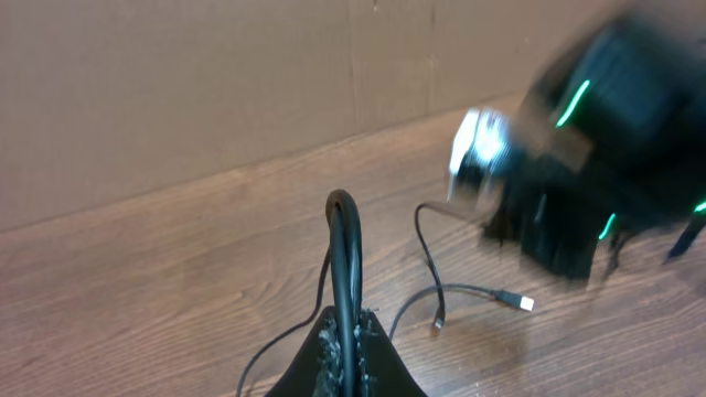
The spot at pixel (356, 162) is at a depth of 24.9 inches.
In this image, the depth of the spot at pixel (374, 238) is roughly 20.6 inches.
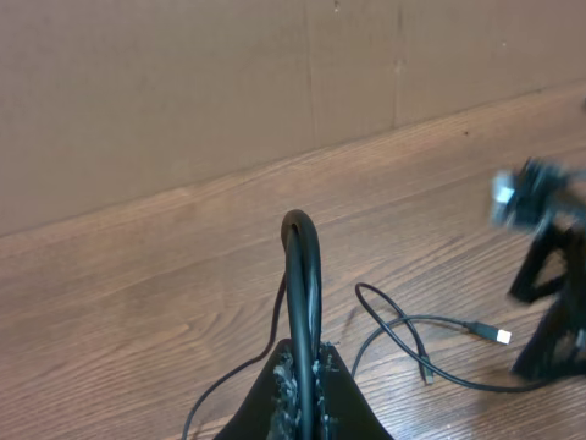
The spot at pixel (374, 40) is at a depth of 22.6 inches.
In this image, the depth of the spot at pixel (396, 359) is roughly 16.8 inches.
